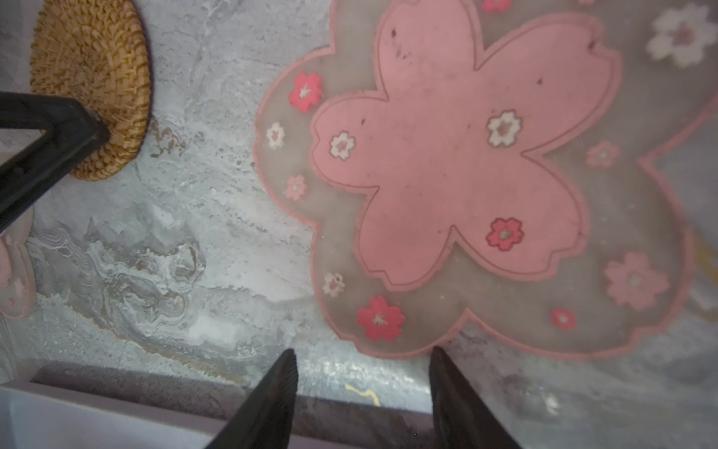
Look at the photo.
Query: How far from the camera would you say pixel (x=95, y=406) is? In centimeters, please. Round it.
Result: 15
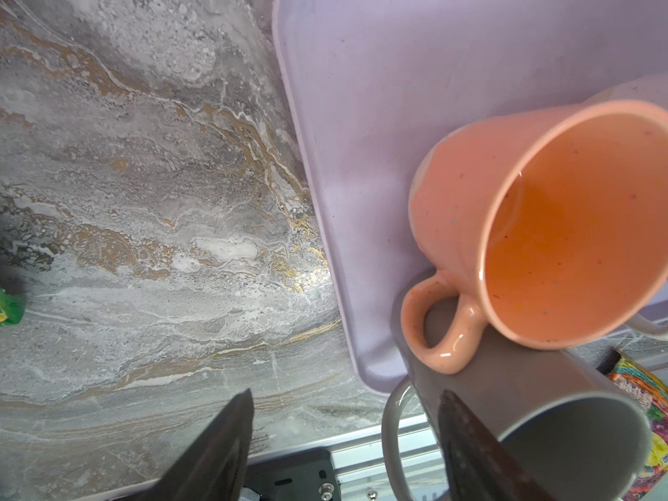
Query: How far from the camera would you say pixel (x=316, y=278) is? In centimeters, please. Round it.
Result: 20
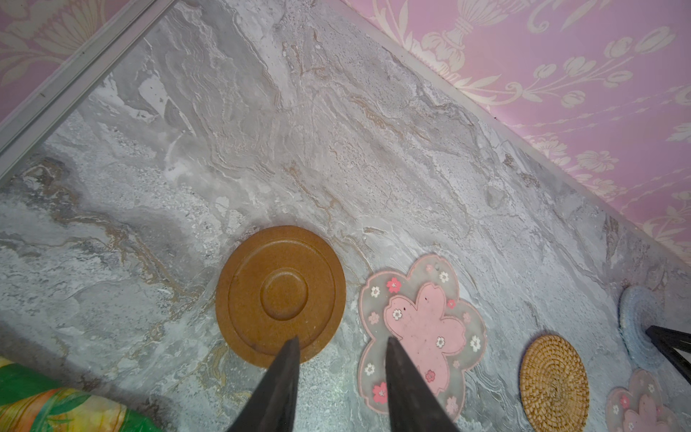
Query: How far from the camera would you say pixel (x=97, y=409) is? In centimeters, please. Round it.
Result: 16
